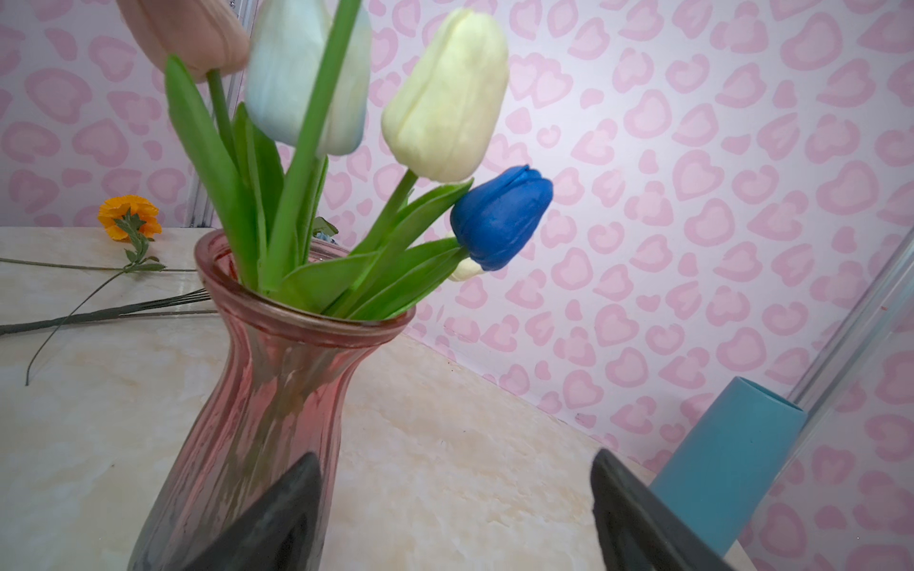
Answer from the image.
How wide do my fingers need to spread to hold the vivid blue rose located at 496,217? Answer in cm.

2.9 cm.

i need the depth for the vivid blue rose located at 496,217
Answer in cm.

12.8 cm.

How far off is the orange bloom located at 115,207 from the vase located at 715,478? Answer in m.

0.921 m.

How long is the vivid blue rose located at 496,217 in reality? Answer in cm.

4.1 cm.

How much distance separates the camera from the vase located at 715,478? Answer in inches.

15.7 in.

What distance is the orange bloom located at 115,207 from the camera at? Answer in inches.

19.4 in.

